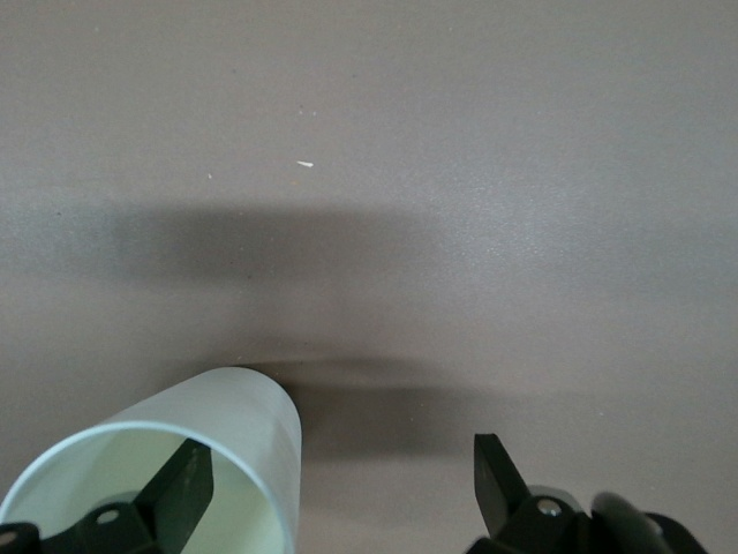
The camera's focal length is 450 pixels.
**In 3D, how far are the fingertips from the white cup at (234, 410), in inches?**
Around 1.8 in.

